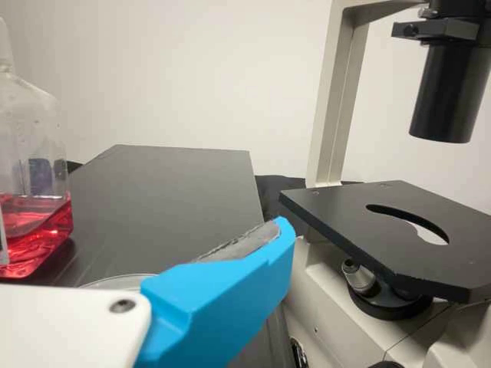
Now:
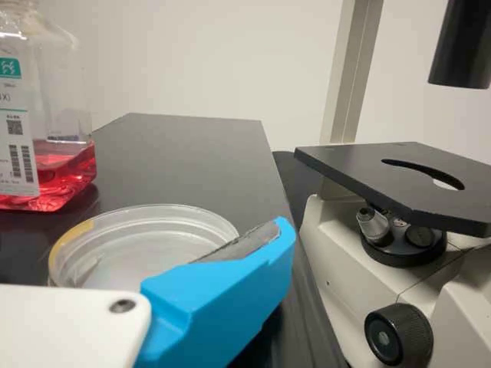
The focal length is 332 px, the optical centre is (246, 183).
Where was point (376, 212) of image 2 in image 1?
[361, 265]
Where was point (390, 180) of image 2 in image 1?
[374, 233]
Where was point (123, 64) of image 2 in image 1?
[112, 90]
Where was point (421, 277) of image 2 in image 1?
[408, 332]
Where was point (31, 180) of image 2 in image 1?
[0, 249]
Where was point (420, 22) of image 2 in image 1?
[405, 51]
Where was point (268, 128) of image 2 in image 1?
[258, 153]
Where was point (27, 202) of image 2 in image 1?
out of view
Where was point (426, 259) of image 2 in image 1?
[413, 311]
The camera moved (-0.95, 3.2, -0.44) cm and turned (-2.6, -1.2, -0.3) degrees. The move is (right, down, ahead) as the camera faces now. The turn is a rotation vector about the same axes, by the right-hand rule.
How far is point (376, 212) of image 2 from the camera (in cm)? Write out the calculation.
Same point in image 1: (361, 265)
Lens distortion: small
Corrected for the turn = (361, 265) rotated by (2.6, 1.2, 0.3) degrees = (367, 250)
Parallax in y = 250 - 212 = 38 px
Pixels from centre = 250 - 183 = 67 px
Depth = (focal length * move down - pixels from centre * move ahead) / parallax = (332 * 3.2 - 67 * (-0.44)) / 38 = (1062.4 - (-29.48)) / 38 = 1091.88 / 38 = 28.7 cm
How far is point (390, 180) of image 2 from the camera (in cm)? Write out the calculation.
Same point in image 1: (374, 233)
Lens distortion: small
Corrected for the turn = (374, 233) rotated by (2.6, 1.2, 0.3) degrees = (381, 219)
Parallax in y = 219 - 180 = 39 px
Pixels from centre = 219 - 183 = 36 px
Depth = (focal length * move down - pixels from centre * move ahead) / parallax = (332 * 3.2 - 36 * (-0.44)) / 39 = (1062.4 - (-15.84)) / 39 = 1078.24 / 39 = 27.6 cm
